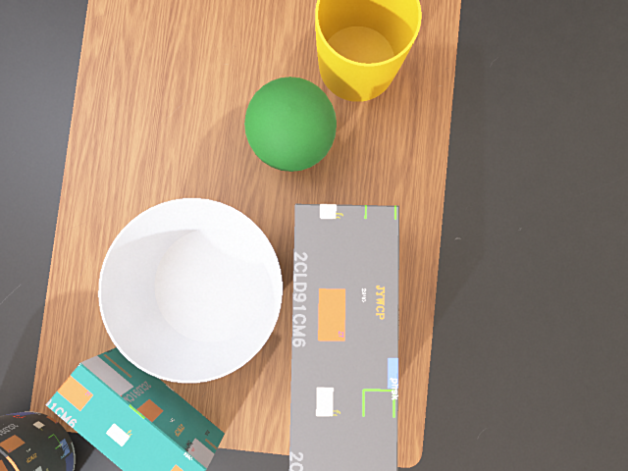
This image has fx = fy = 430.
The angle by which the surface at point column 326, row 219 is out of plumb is 90°.
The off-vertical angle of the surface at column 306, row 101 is 66°.
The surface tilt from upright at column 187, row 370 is 10°.
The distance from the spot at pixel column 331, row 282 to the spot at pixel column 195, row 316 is 5 inches.
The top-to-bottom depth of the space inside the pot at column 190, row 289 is 2 inches.
